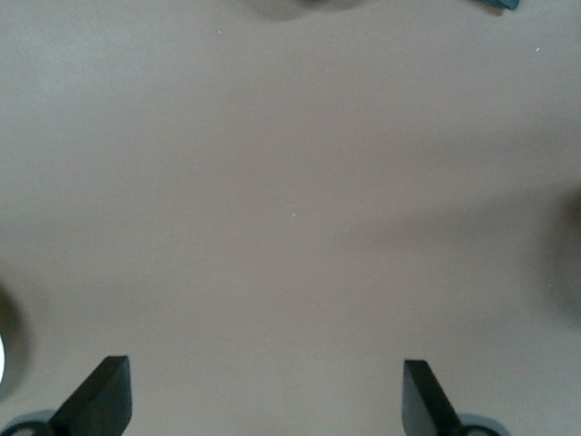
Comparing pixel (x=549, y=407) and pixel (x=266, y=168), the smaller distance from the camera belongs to pixel (x=266, y=168).
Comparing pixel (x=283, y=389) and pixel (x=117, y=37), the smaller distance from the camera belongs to pixel (x=117, y=37).
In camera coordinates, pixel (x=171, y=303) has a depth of fifty-seven centimetres.
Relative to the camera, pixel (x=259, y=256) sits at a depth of fifty-five centimetres.
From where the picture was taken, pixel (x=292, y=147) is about fifty-one centimetres away.
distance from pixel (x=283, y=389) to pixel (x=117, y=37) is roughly forty-six centimetres
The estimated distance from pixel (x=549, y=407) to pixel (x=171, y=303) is fifty centimetres.
